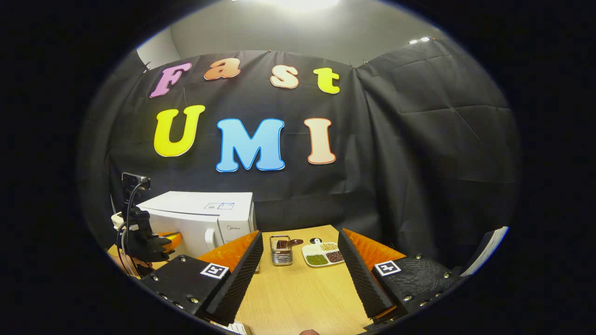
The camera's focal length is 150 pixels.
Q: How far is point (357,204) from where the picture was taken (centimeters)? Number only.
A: 84.9
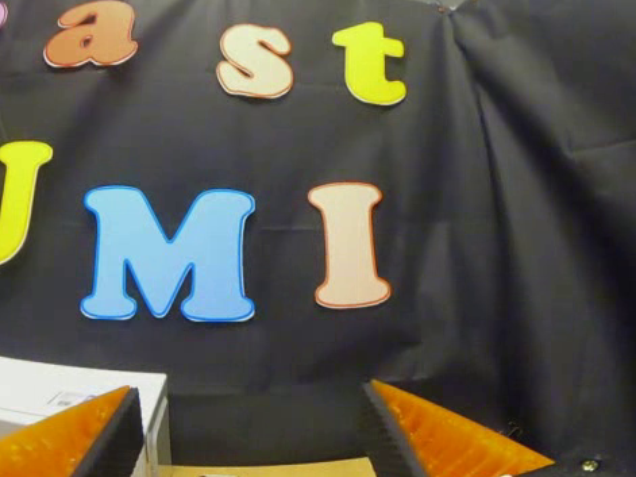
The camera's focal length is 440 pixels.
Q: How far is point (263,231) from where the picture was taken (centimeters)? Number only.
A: 88.9
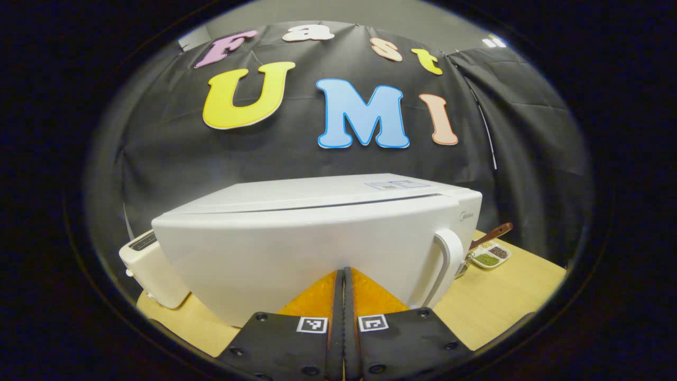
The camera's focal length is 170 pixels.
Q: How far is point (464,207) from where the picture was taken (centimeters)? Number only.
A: 17.0
